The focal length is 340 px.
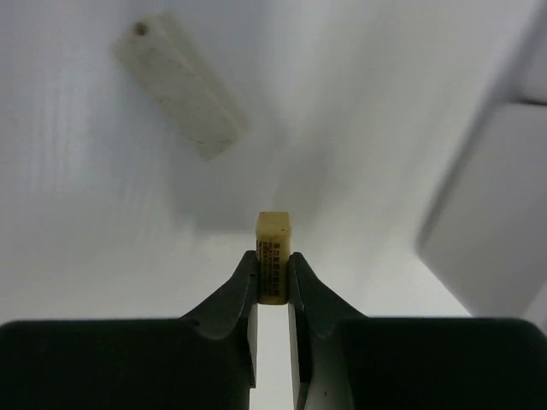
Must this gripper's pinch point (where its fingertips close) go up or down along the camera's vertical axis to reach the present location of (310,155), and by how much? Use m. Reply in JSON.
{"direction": "up", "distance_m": 0.047}

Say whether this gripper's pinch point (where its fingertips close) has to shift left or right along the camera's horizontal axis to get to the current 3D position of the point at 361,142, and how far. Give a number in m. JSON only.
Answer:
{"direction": "right", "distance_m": 0.041}

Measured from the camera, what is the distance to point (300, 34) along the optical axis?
0.444 feet

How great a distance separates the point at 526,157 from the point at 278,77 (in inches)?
4.22

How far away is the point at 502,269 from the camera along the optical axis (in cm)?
13.3

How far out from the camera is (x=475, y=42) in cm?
14.9

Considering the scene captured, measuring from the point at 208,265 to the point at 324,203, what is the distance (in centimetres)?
6.6

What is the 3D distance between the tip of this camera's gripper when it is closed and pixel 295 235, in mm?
26

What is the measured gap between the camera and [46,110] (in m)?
0.130

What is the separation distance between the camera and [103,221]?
5.96 inches

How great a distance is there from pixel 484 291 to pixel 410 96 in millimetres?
91

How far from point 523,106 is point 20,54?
0.667 feet

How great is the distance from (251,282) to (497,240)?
0.347ft

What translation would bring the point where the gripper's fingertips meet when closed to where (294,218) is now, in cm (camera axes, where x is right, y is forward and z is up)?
(1.0, 1.9, 1.7)

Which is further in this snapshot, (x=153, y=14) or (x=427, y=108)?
(x=427, y=108)

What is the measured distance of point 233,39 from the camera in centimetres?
13.2

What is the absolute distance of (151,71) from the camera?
12.6 cm

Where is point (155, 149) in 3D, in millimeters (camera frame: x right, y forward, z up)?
(-53, 143, 26)

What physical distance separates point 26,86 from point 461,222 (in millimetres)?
193

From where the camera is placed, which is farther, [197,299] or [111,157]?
[197,299]

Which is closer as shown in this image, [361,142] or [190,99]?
[190,99]

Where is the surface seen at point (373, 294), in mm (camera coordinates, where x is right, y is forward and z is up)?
(55, 196, -50)

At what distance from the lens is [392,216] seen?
0.582ft

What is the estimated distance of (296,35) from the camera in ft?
0.444

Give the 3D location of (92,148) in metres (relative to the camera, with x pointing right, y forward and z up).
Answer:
(-0.078, 0.139, 0.025)
